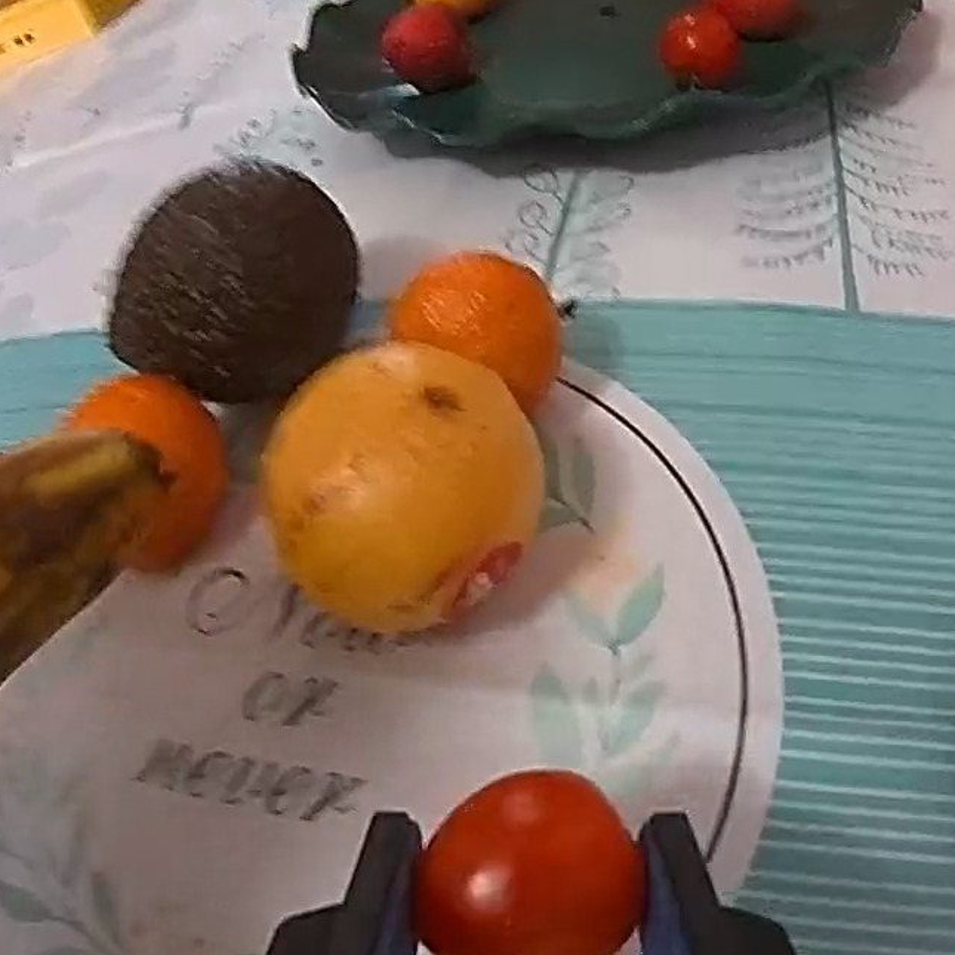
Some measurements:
Input: When you look at this picture and think about how far things are from the camera, which would you say is nearer, the big yellow-orange fruit or the dark green leaf-shaped plate?
Output: the big yellow-orange fruit
Input: Is the big yellow-orange fruit more than 6.7 centimeters in width?
Output: no
Input: how far is the dark green leaf-shaped plate located at (822, 71) from the big yellow-orange fruit located at (403, 486) in real life
Give it in cm.
Output: 19.1 centimeters
Input: Can you tell how far the red tomato is from the camera? Give it in cm.
Output: 10.4 centimeters
